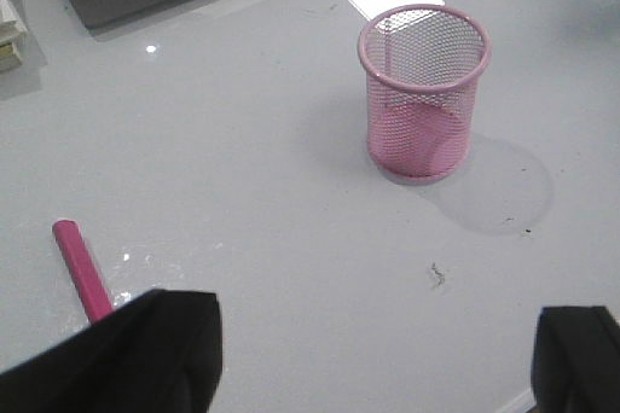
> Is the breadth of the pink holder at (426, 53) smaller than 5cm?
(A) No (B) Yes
(A) No
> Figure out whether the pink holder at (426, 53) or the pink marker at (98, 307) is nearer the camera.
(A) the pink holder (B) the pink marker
(B) the pink marker
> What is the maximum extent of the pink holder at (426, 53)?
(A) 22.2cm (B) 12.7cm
(B) 12.7cm
